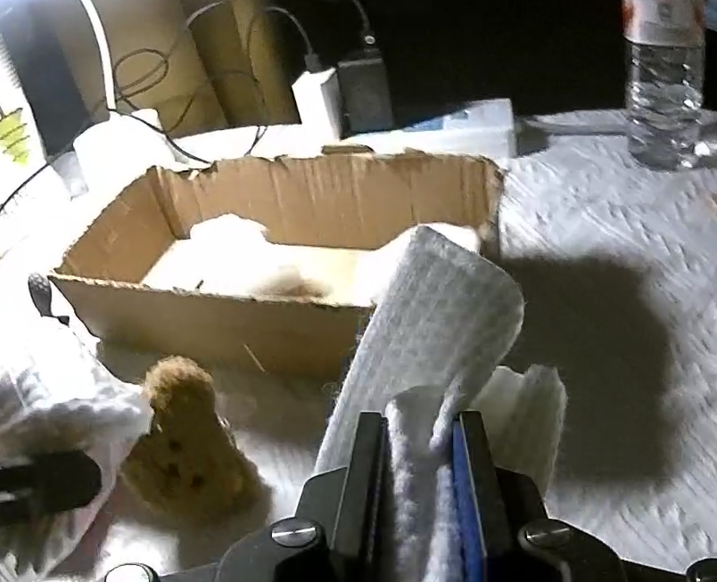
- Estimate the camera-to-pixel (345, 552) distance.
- 7.6 cm
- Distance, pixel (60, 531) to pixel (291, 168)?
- 26.3 cm
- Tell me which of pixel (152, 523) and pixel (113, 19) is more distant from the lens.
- pixel (113, 19)
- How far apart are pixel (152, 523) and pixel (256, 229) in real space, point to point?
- 18.6 cm
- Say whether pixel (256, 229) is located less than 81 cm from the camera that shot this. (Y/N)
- Y
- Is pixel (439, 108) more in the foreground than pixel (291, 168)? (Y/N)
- N
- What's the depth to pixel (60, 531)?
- 13.8 cm
